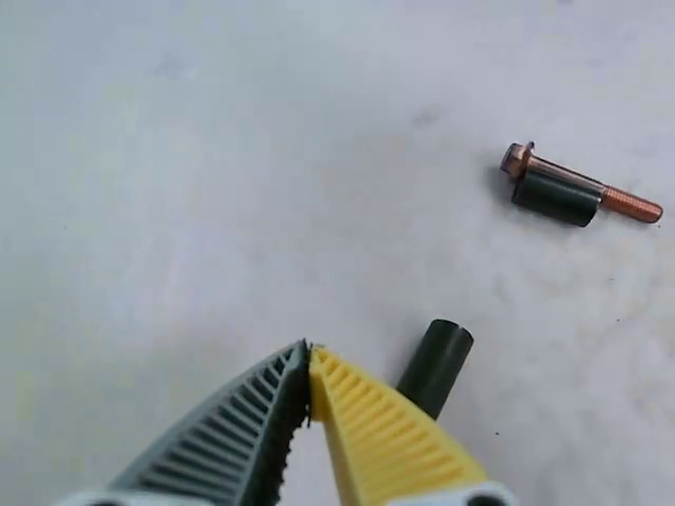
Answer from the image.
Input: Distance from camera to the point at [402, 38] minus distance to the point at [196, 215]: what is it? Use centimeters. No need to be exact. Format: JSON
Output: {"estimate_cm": 5}
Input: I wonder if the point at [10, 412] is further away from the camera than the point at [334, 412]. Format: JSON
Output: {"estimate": true}
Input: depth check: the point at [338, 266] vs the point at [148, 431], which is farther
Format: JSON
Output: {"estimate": "point at [338, 266]"}
